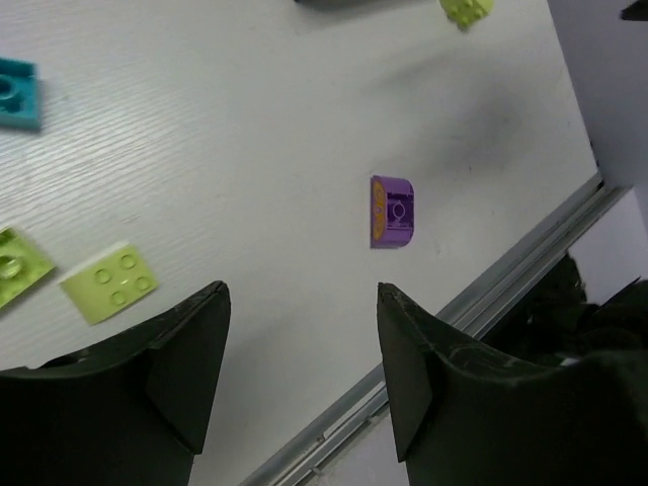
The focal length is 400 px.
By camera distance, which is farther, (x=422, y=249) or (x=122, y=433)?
(x=422, y=249)

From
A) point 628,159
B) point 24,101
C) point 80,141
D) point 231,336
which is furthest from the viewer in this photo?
point 628,159

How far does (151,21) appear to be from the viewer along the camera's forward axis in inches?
10.60

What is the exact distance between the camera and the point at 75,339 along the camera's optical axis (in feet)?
0.81

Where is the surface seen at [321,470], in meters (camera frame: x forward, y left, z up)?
(0.331, -0.004, -0.187)

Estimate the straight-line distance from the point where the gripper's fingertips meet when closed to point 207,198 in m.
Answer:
0.16

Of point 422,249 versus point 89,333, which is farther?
point 422,249

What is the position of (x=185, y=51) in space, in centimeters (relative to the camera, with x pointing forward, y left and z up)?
(28.0, 9.3, 13.9)

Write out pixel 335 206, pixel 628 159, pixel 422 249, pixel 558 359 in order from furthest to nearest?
pixel 628 159, pixel 558 359, pixel 422 249, pixel 335 206

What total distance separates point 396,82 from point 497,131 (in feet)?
0.47

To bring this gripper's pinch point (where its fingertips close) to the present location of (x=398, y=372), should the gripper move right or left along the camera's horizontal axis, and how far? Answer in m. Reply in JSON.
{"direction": "right", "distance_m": 0.028}

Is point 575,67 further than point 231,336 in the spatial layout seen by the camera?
Yes

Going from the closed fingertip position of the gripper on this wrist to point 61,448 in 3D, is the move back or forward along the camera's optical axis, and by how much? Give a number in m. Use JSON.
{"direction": "back", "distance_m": 0.092}

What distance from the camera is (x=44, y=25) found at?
0.788ft

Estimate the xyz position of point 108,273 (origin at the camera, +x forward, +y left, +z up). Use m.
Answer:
(0.240, 0.126, -0.016)

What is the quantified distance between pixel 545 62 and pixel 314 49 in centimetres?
32.5

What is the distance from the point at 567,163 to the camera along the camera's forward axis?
500 millimetres

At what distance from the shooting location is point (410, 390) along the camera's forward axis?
9.5 cm

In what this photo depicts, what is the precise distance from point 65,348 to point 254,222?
149 mm

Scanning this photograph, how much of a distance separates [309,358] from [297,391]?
0.03m

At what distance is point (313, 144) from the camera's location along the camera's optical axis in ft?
1.08

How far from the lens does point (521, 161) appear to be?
0.46m

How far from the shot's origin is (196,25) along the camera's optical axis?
0.28 metres

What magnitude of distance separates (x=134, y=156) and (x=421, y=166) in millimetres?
255

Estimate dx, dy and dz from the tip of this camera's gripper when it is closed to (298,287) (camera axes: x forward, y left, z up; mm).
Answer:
(172, 9, -16)

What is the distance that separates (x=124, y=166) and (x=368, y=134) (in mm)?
202

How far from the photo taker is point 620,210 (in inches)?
21.70
